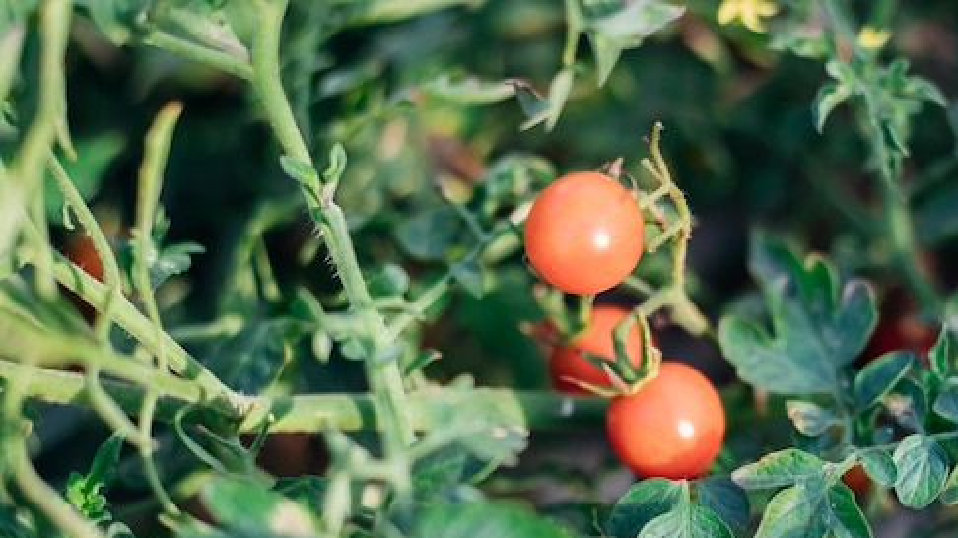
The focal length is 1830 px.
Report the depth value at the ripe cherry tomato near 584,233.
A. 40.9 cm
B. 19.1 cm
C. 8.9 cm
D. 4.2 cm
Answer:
A.
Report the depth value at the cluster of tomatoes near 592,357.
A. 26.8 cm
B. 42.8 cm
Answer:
B.
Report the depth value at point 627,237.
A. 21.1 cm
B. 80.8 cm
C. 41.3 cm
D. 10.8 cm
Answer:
C.
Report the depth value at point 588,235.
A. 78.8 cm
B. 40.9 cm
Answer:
B.
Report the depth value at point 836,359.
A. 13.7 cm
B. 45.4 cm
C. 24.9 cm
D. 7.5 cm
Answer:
B.
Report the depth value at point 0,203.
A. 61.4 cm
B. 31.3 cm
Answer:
B.
